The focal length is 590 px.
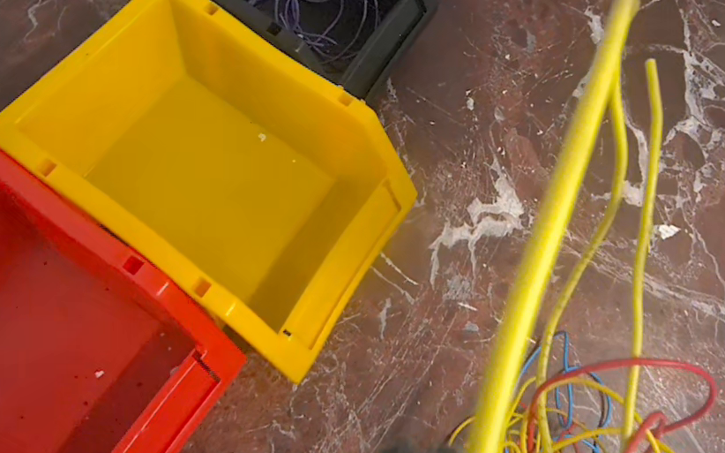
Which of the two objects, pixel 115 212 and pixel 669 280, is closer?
pixel 115 212

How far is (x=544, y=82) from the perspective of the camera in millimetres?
426

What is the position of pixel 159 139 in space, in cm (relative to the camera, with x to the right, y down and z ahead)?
(-12.3, -5.3, 37.7)

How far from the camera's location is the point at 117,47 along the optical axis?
1.044ft

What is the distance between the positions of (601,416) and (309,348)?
17.9 centimetres

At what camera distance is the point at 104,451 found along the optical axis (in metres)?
0.324

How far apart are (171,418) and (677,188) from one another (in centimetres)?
35.1

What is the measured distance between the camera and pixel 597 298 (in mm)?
378

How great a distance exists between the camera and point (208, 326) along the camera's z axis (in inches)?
11.61

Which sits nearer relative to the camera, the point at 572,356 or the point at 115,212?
the point at 115,212

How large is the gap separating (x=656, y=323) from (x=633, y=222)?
6.4cm

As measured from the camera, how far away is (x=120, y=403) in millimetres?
331

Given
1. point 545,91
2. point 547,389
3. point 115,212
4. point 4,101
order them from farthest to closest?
point 545,91
point 4,101
point 547,389
point 115,212

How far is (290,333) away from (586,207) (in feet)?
0.716

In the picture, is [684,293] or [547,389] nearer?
[547,389]

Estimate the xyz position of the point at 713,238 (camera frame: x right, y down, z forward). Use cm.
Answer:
(24.8, 0.8, 40.0)

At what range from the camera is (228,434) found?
0.334 metres

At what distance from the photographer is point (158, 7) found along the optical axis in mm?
325

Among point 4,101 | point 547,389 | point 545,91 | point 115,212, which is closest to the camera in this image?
point 115,212

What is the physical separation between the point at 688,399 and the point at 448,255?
168 millimetres

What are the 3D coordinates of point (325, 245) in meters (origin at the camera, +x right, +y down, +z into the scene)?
(-0.020, 0.009, 0.367)

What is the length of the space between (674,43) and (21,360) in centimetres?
49.0

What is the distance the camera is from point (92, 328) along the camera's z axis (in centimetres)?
34.0
